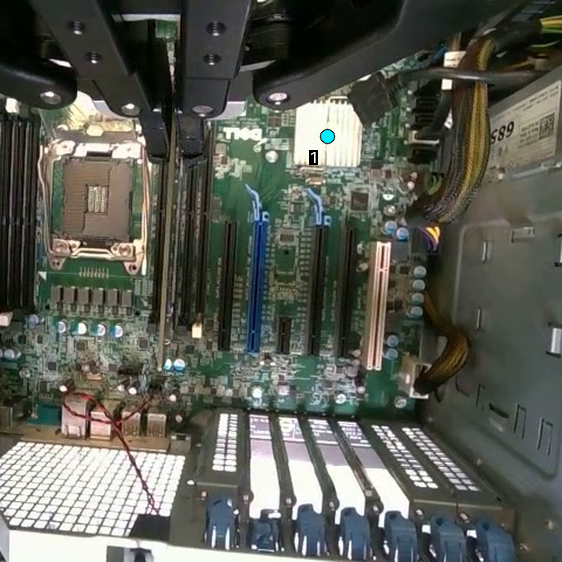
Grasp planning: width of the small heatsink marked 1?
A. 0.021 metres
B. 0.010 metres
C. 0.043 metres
C

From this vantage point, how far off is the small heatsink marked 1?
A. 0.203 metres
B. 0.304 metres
B

